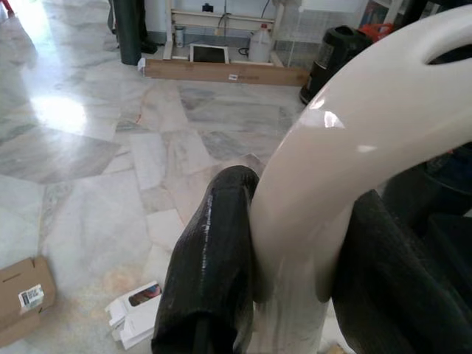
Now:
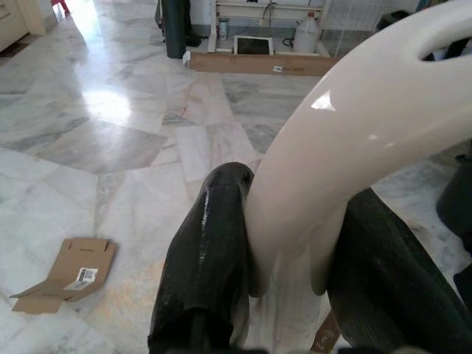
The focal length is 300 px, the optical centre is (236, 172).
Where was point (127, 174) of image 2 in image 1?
[76, 183]
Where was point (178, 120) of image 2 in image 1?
[132, 127]
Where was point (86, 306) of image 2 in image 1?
[28, 324]
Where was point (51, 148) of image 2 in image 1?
out of view
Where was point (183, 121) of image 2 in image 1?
[137, 128]
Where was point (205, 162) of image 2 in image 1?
[160, 169]
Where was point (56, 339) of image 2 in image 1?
out of view
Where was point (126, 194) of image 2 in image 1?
[75, 204]
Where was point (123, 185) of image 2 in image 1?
[72, 194]
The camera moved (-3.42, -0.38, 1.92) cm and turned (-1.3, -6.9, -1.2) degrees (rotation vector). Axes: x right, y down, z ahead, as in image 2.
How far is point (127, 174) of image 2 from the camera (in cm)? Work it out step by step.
Same point in image 1: (76, 183)
Lens distortion: small
Without the rotation = (76, 183) rotated by (1.3, 6.9, 1.2) degrees = (120, 173)
Shift in x = 120 - 127 = -7 px, too small to triangulate
Estimated depth ≈ 110.7 cm
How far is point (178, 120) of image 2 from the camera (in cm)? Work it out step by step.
Same point in image 1: (132, 127)
Lens distortion: small
Without the rotation = (132, 127) rotated by (1.3, 6.9, 1.2) degrees = (172, 120)
Shift in x = 172 - 178 = -6 px, too small to triangulate
Estimated depth ≈ 137.6 cm
